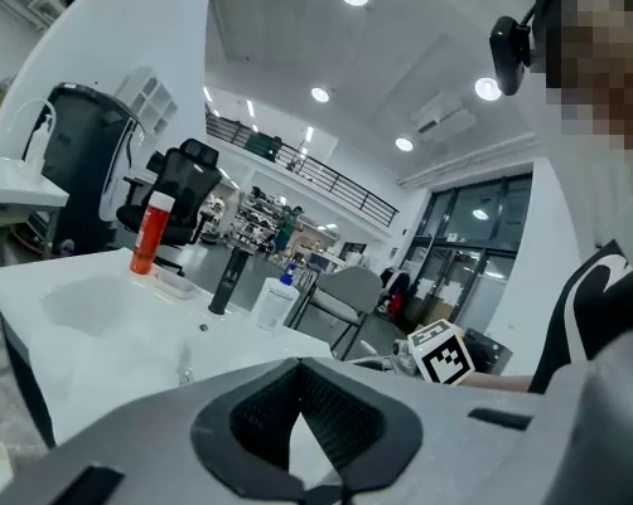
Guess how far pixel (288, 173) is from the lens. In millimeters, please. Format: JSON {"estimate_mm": 5878}
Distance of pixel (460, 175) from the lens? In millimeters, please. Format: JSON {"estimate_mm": 4639}
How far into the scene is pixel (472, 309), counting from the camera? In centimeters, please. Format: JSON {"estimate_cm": 326.8}
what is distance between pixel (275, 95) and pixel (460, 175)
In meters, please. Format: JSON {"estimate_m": 6.109}
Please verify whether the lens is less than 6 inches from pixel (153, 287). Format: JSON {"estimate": false}
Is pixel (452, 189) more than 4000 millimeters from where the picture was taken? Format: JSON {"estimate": true}
